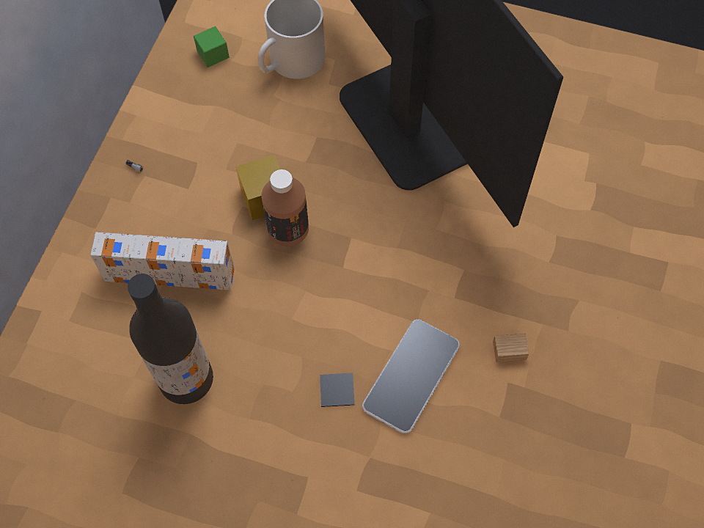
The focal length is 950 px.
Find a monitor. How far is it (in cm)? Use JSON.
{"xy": [463, 92], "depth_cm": 127.4}
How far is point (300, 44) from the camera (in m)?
1.475
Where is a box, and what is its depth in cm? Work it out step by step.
Location: (164, 260)
Endpoints: (91, 256), (233, 265)
Apparent size = √((233 − 91)² + (265 − 256)²) = 142 px
True size ≈ 19.6 cm
Distance from the camera = focal length × true size ÷ apparent size = 950 × 19.6 ÷ 142 = 131.1 cm
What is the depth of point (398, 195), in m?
1.451
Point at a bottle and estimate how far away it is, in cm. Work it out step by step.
Location: (169, 343)
Endpoints: (138, 351), (194, 324)
Apparent size = √((194 − 138)² + (351 − 324)²) = 62 px
True size ≈ 7.3 cm
Distance from the camera = focal length × true size ÷ apparent size = 950 × 7.3 ÷ 62 = 111.9 cm
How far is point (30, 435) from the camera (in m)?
1.288
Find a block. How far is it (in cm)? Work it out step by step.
Location: (510, 347)
Endpoints: (494, 349), (527, 346)
Apparent size = √((527 − 494)² + (349 − 346)²) = 33 px
True size ≈ 4.7 cm
Distance from the camera = focal length × true size ÷ apparent size = 950 × 4.7 ÷ 33 = 135.3 cm
